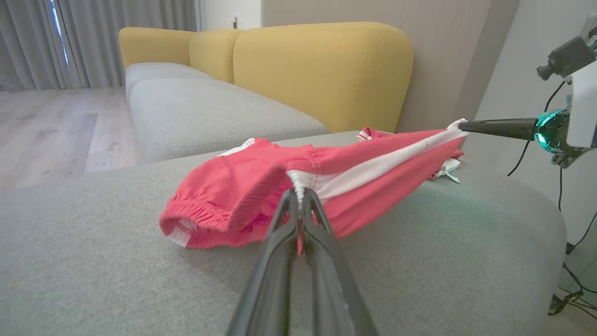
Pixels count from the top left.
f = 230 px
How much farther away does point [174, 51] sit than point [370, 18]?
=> Roughly 1281 mm farther from the camera.
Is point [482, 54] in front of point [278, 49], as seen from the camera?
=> yep
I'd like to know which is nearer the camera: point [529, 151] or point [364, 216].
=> Point [364, 216] is in front.
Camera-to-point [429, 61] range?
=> Estimated at 837 mm.
